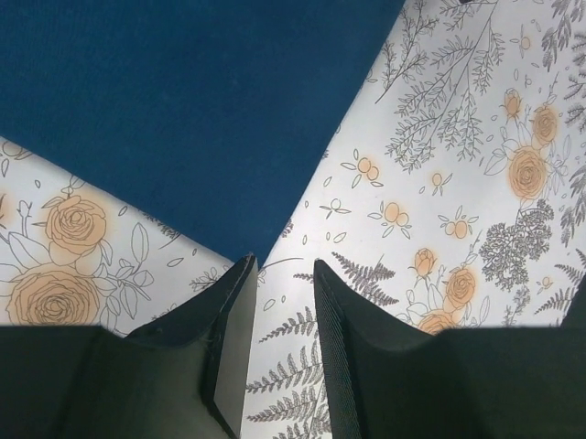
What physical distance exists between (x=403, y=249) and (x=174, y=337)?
0.650ft

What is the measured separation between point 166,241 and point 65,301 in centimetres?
5.5

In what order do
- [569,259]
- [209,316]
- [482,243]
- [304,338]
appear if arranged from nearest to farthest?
1. [209,316]
2. [304,338]
3. [482,243]
4. [569,259]

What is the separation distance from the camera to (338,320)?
0.084m

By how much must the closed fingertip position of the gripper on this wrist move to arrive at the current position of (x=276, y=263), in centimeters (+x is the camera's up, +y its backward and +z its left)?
(-0.6, -6.1, 0.4)

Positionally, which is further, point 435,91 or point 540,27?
point 540,27

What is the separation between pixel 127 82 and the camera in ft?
0.557

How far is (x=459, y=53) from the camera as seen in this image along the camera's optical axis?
9.72 inches

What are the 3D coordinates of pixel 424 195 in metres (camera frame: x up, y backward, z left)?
(0.019, -0.243, -0.094)

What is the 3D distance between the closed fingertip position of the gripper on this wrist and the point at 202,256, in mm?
64

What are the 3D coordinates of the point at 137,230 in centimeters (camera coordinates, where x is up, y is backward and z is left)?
(-0.4, -18.4, 7.6)

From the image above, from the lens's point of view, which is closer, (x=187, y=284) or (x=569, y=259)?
(x=187, y=284)

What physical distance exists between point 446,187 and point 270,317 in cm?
15.0

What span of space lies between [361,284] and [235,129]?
0.406 feet

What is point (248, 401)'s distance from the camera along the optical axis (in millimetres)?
210

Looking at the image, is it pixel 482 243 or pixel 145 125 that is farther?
pixel 482 243

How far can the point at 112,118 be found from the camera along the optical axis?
0.169 m

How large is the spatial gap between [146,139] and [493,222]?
9.62 inches

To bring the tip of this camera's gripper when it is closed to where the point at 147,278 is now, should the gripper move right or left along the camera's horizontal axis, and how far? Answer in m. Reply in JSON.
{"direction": "left", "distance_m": 0.071}

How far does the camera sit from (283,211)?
20.5 cm

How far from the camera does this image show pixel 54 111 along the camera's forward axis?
16.1 cm

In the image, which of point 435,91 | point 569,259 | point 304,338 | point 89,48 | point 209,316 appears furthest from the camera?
point 569,259

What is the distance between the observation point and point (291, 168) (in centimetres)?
20.4

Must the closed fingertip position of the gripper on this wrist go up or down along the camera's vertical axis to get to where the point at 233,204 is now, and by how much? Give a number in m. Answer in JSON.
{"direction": "up", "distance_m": 0.028}

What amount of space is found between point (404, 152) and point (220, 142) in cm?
12.3

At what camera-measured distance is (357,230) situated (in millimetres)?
227

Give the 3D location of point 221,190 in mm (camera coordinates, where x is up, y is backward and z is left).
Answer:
(17, -188, 34)
